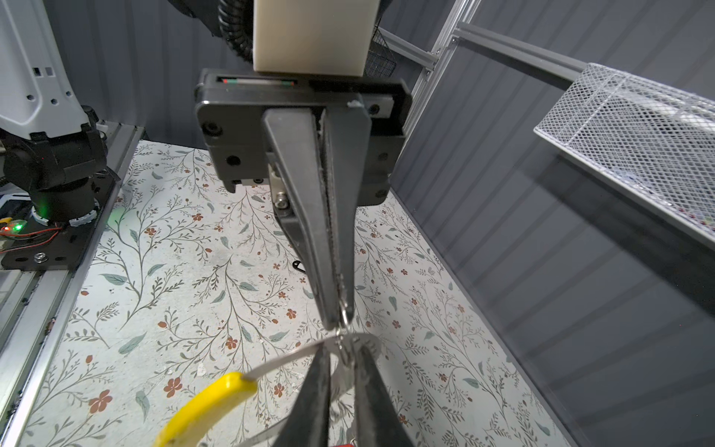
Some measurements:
Input: How far does the yellow segment at column 194, row 416 sit from the gripper fingertips (centimetres)? Answer in JSON.
Output: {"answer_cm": 6.9}
